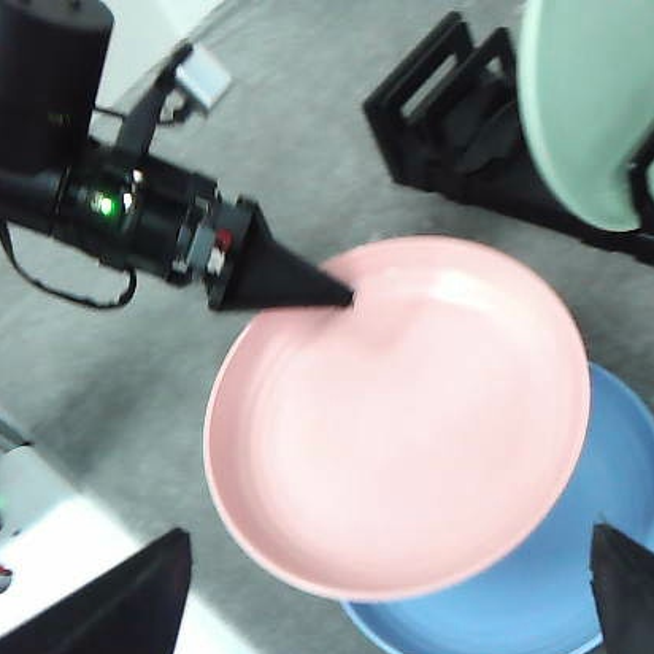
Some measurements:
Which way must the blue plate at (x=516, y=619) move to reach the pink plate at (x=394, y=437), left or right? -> left
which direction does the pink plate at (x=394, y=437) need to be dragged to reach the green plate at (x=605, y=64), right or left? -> right
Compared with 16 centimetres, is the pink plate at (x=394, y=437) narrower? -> no
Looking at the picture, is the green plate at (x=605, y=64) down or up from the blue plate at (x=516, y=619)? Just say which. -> up
